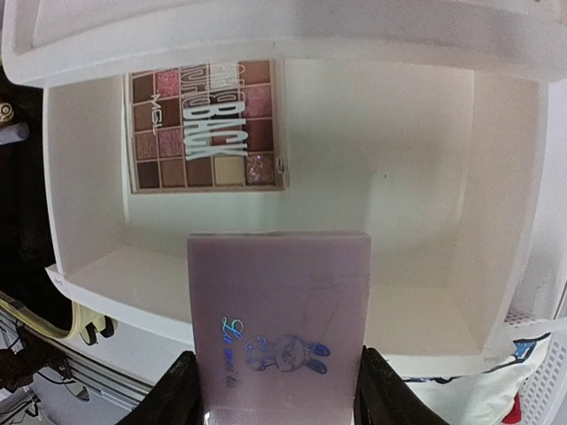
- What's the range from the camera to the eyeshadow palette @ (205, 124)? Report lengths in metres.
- 0.170 m
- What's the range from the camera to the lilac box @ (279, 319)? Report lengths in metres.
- 0.081 m
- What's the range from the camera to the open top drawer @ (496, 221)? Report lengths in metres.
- 0.116 m
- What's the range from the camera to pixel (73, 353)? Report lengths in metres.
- 0.489 m
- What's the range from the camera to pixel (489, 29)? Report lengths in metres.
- 0.064 m
